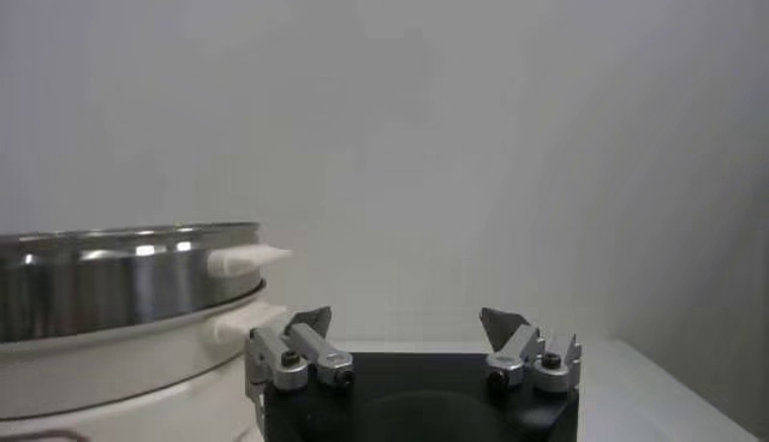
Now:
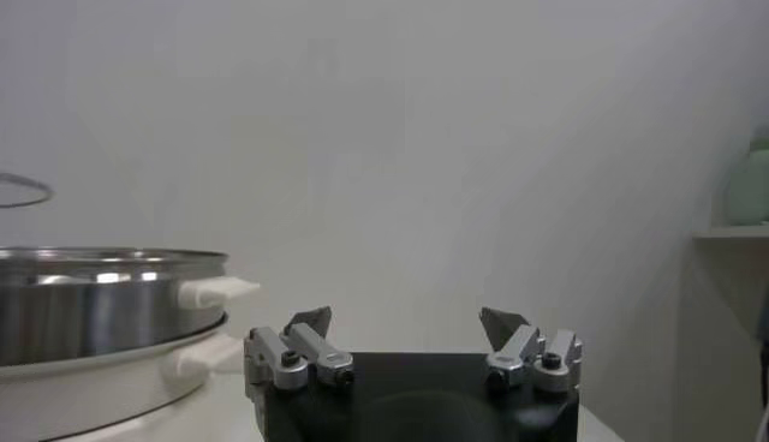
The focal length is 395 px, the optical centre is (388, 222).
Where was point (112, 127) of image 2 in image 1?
[156, 113]
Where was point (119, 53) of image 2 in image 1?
[155, 40]
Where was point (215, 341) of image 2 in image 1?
[252, 308]
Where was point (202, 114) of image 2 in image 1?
[235, 92]
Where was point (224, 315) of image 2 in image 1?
[261, 281]
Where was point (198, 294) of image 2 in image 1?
[226, 263]
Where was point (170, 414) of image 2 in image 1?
[214, 379]
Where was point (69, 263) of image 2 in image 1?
[108, 238]
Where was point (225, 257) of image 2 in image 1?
[256, 226]
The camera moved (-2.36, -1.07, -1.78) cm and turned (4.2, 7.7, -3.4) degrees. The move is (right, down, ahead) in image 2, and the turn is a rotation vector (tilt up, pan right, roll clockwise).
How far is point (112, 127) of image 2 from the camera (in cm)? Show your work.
In image 1: (156, 113)
Lens distortion: small
With the camera's turn undone = (156, 113) rotated by (-4.2, -7.7, 3.4) degrees = (91, 119)
Shift in x = 91 − 112 = -21 px
Pixels from centre = 91 − 388 = -297 px
Depth = (focal length × move right − pixels from centre × move ahead) ÷ shift = (395 × (-2.36) − (-297) × (-1.78)) ÷ (-21) = (-932.2 − 528.66) ÷ (-21) = -1460.86 ÷ (-21) = 69.6 cm
